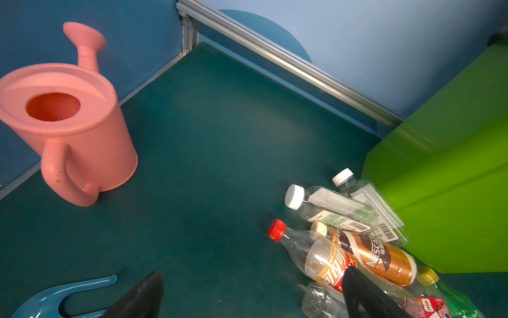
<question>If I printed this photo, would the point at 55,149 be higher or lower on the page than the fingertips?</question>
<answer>higher</answer>
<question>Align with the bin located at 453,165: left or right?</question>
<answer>right</answer>
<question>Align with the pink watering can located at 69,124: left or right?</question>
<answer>left</answer>
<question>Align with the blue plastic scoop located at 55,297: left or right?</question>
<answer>left</answer>
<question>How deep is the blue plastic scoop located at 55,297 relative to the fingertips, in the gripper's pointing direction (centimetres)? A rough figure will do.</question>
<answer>5</answer>
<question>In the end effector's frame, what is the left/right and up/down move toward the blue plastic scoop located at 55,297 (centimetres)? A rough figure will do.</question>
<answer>left by 21; down by 11</answer>
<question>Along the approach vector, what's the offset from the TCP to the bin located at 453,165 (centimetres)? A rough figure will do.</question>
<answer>16</answer>
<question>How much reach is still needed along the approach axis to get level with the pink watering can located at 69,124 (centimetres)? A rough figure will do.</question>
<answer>11</answer>
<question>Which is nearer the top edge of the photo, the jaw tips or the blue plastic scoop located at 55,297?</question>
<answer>the jaw tips</answer>
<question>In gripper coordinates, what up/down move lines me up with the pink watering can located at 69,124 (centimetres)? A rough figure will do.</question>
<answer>up by 5</answer>
